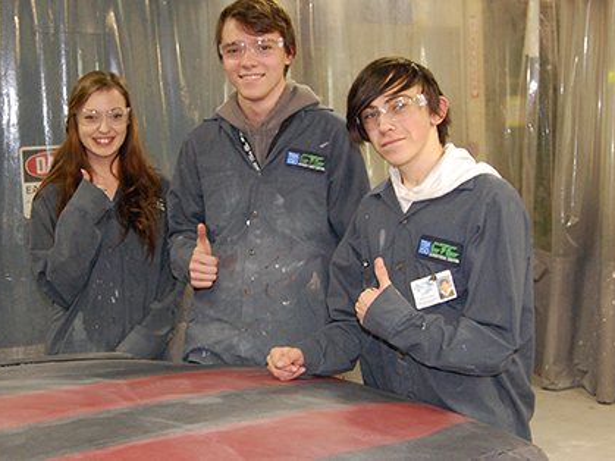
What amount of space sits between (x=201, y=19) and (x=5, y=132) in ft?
3.69

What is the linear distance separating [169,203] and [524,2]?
2821mm

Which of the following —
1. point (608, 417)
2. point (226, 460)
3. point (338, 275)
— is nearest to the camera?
point (226, 460)

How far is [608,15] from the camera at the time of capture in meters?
3.95

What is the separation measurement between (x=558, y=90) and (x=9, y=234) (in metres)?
3.01

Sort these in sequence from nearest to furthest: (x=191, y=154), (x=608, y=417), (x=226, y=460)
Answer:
(x=226, y=460) < (x=191, y=154) < (x=608, y=417)

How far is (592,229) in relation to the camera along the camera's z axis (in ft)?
13.4

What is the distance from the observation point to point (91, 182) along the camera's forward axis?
2212mm

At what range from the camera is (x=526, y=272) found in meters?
1.53

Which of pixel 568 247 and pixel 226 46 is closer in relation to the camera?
pixel 226 46

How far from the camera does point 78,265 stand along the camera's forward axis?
2.16 m

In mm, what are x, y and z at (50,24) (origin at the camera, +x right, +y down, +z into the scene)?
(-1221, -983, 3369)

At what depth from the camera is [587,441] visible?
3.35 meters

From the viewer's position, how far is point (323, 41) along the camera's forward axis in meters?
3.70

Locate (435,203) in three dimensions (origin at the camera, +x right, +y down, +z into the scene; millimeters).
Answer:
(270, -58, 1587)

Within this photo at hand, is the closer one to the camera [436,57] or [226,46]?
[226,46]

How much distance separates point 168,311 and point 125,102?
69 cm

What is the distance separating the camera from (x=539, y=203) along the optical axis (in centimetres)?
428

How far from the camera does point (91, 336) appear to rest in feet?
7.34

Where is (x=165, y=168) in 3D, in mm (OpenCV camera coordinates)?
(-727, -319, 3670)

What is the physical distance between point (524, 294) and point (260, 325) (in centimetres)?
70

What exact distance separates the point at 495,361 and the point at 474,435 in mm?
230
